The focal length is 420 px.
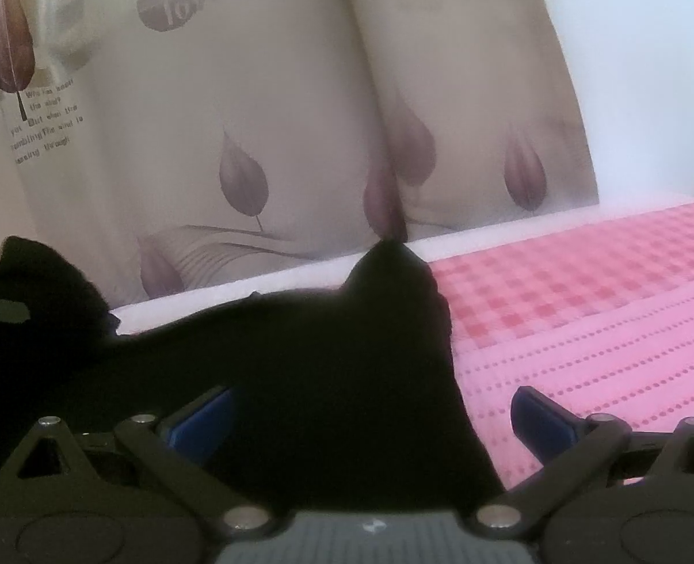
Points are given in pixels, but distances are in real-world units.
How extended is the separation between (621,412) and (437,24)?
37.5cm

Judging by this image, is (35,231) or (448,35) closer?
(448,35)

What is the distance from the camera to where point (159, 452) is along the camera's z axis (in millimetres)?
75

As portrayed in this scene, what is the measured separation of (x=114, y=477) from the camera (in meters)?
0.079

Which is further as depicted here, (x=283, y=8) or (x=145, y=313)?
(x=145, y=313)

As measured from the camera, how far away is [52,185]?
414 mm

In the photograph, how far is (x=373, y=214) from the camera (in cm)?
46.5

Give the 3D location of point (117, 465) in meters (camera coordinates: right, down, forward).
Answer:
(-0.051, 0.040, 0.079)

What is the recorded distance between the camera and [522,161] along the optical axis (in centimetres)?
44.4

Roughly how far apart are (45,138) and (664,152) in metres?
0.773

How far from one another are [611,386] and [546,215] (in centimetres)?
30.4

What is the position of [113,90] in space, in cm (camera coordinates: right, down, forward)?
(-26.7, -21.6, 39.7)

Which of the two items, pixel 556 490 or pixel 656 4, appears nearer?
pixel 556 490

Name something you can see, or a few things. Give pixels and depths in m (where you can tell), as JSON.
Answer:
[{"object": "black garment", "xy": [292, 366]}, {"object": "leaf-printed curtain", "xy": [263, 107], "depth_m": 0.419}, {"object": "pink cover", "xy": [637, 320], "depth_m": 0.223}]

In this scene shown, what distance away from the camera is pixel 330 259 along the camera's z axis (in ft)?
1.581

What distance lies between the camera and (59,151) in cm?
40.0

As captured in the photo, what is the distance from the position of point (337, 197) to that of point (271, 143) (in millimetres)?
93

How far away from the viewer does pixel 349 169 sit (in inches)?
17.63
